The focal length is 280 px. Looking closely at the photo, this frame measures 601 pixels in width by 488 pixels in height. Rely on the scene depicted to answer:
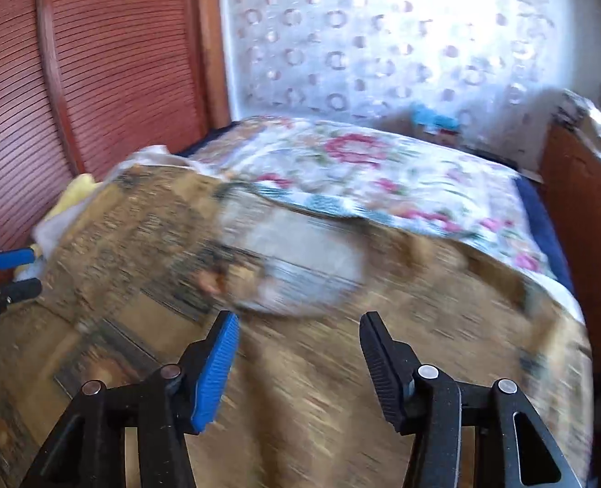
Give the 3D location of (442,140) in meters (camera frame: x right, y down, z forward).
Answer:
(0.830, -0.611, 1.442)

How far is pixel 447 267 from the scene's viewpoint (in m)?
0.24

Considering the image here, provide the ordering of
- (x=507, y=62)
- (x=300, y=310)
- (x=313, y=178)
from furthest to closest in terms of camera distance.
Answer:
(x=507, y=62)
(x=313, y=178)
(x=300, y=310)

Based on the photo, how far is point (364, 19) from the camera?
4.334 ft

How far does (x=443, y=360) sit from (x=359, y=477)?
10.6 centimetres

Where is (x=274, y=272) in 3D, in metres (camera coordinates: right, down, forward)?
(-0.023, 0.026, 0.259)

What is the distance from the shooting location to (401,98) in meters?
1.59

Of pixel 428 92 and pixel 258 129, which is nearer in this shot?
pixel 258 129

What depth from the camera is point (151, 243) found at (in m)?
0.27

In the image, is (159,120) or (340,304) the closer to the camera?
(340,304)

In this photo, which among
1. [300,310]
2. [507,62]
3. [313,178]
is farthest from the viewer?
[507,62]

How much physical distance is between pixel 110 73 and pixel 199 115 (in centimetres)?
52.6

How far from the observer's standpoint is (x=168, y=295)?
9.35 inches

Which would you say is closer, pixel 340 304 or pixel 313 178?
pixel 340 304

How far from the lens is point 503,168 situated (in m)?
1.02

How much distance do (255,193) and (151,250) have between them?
0.14m

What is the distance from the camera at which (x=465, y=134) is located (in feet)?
5.05

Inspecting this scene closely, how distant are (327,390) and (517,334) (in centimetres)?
17.4

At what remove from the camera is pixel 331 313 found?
0.22 meters

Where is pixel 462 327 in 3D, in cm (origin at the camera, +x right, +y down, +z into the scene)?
(13.3, 6.9, 20.0)

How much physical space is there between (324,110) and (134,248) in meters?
1.88

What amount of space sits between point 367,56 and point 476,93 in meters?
0.73

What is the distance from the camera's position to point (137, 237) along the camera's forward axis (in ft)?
0.90
